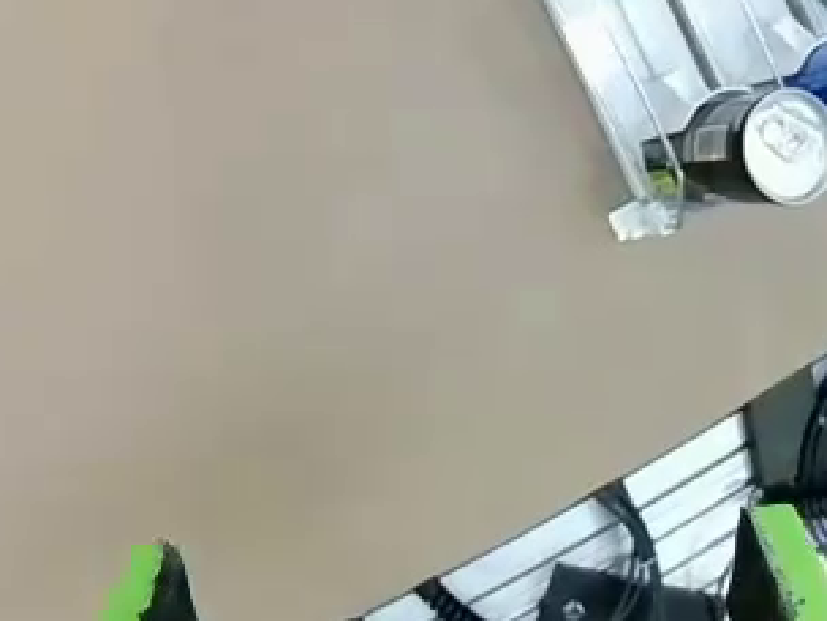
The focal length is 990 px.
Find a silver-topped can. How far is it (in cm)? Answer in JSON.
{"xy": [757, 145], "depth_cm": 41.3}
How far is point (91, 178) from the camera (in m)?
0.489
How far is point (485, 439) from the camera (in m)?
0.529
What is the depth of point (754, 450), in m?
0.707
